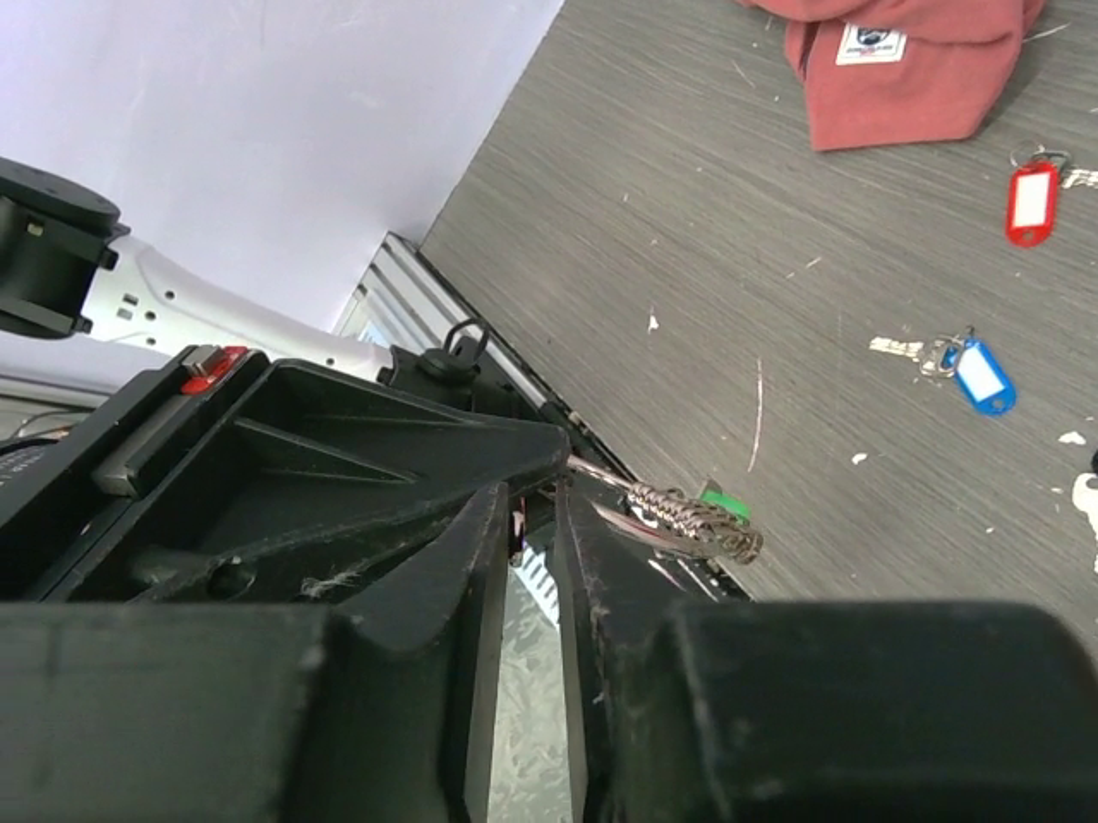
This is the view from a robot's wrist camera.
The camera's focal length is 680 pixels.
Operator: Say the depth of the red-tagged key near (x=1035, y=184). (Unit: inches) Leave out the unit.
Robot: 14.9
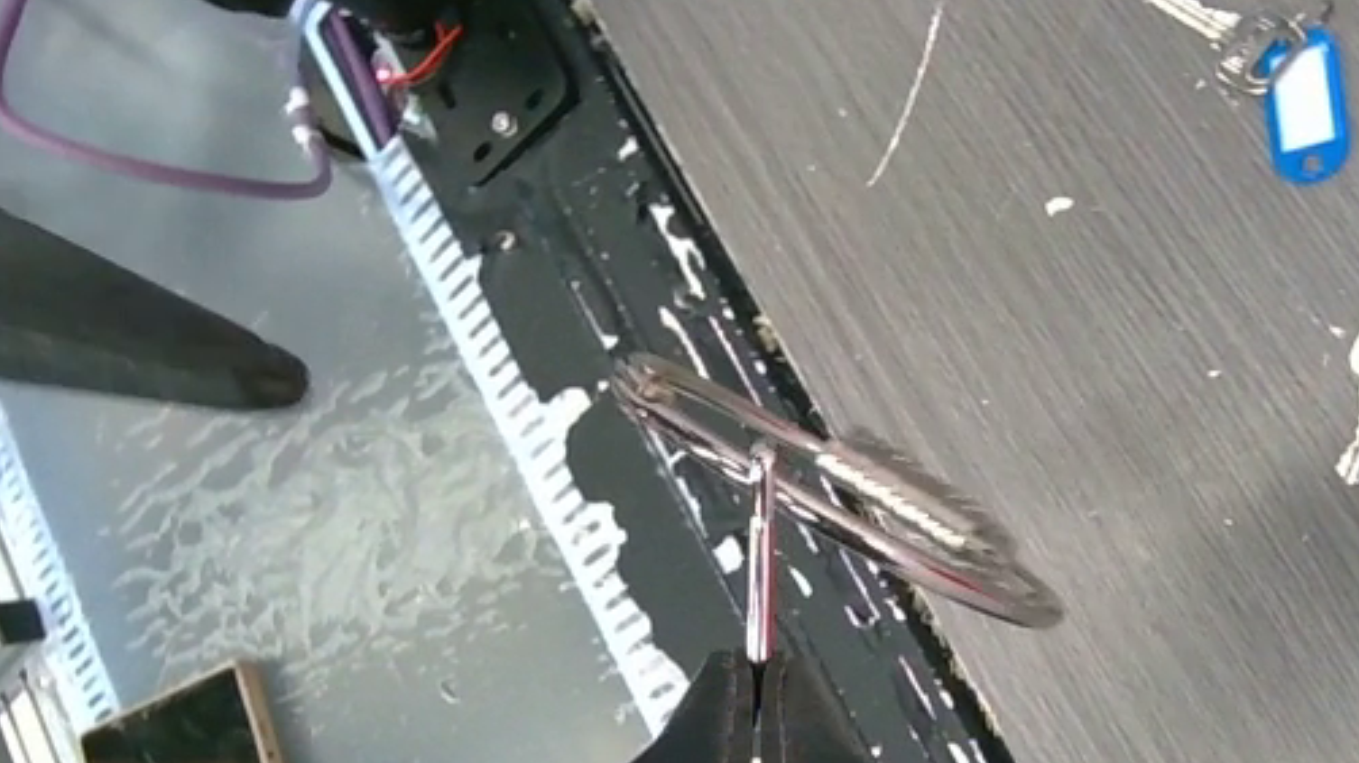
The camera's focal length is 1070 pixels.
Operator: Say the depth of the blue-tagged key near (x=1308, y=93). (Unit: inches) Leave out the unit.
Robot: 13.0
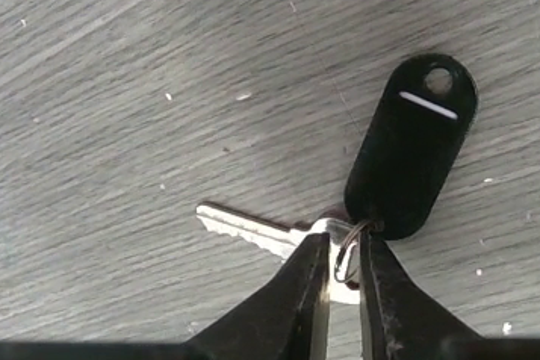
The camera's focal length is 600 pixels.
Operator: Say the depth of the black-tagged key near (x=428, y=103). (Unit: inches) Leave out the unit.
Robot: 5.4
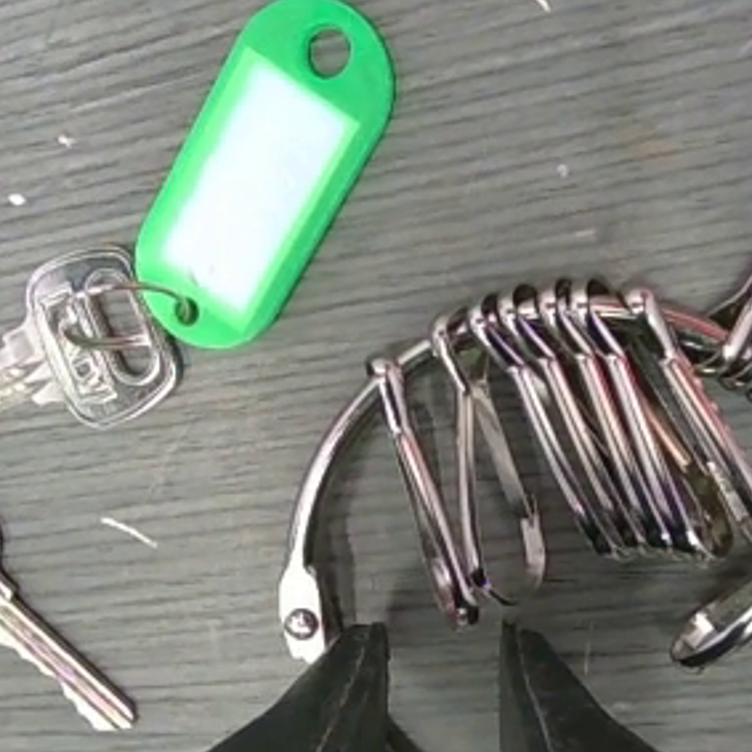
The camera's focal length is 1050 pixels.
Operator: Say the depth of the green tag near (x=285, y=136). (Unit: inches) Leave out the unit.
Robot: 5.3
